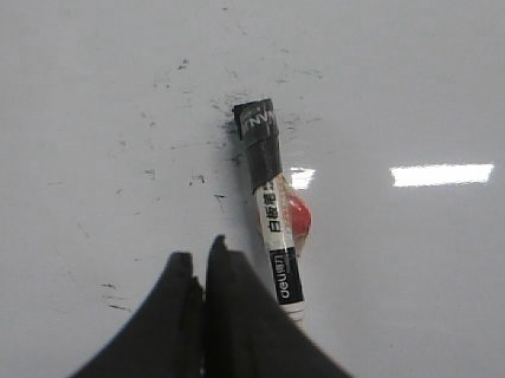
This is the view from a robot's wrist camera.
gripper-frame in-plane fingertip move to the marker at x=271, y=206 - right 3.5 cm; down 5.4 cm
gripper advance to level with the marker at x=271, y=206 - 17.7 cm
